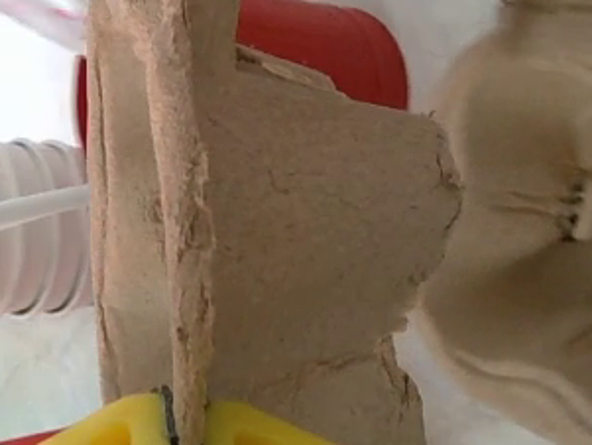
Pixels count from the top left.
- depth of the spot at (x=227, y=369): 0.099 metres.
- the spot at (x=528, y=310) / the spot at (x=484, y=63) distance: 0.073 metres.
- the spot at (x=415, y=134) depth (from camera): 0.109 metres.
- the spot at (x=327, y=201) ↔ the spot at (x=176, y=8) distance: 0.033 metres.
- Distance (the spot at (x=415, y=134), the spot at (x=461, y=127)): 0.123 metres.
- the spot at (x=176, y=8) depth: 0.079 metres.
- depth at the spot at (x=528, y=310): 0.239 metres.
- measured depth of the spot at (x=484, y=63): 0.220 metres.
